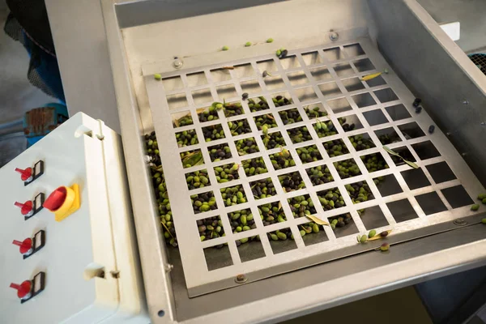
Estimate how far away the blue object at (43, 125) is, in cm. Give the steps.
Opposite edges: (24, 135), (65, 105)
Real size ≈ 23.3 cm
Apparent size = √((65 − 24)² + (135 − 105)²) = 51 px
Focal length ≈ 390 px
Depth = focal length × real size / apparent size = 390 × 23.3 / 51 = 178.2 cm
